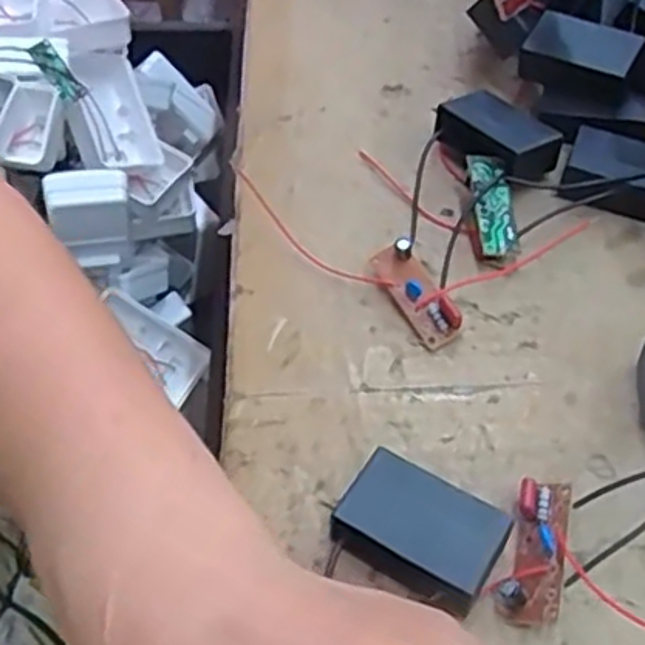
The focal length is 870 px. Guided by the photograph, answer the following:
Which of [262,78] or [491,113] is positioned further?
[262,78]

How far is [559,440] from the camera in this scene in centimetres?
29.4

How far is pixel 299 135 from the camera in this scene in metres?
0.391

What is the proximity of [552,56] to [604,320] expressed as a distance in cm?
12.1

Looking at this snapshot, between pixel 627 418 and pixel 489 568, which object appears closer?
pixel 489 568

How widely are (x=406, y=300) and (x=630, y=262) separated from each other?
0.094 m

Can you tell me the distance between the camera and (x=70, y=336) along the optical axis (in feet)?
0.899

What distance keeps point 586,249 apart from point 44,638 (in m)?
0.300

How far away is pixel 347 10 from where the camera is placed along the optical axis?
0.456 metres

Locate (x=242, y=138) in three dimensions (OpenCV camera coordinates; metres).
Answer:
(-0.035, -0.083, 0.393)

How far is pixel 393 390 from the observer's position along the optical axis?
12.13 inches

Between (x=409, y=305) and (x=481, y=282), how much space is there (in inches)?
1.27

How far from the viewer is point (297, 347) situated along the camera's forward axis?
319 millimetres

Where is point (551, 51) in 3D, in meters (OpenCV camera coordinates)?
(0.099, -0.117, 0.365)

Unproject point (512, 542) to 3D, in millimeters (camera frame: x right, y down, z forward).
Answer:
(60, 68, 272)

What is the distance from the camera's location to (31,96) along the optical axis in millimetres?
613

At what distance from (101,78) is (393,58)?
34.4 cm

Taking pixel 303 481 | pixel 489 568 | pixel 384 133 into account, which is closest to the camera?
pixel 489 568

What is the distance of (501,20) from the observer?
0.373m

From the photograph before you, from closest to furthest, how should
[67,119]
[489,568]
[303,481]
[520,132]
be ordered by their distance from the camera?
1. [489,568]
2. [303,481]
3. [520,132]
4. [67,119]

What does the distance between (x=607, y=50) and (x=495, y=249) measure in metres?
0.104

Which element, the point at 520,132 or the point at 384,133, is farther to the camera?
the point at 384,133

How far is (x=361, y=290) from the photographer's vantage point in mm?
335
